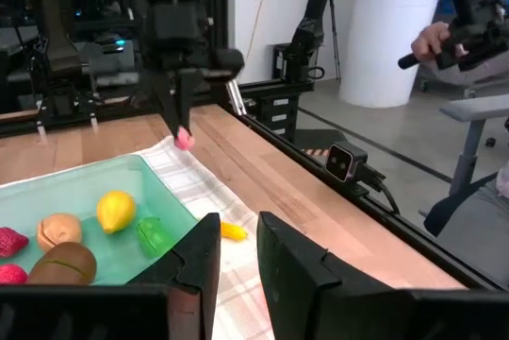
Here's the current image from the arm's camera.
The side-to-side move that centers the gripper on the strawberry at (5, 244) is 22.5 centimeters to the left.
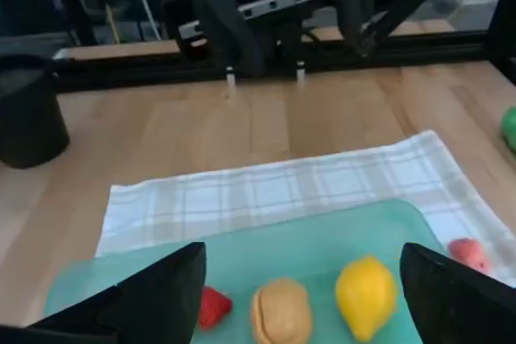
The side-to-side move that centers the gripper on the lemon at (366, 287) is 5.4 centimeters to the right.
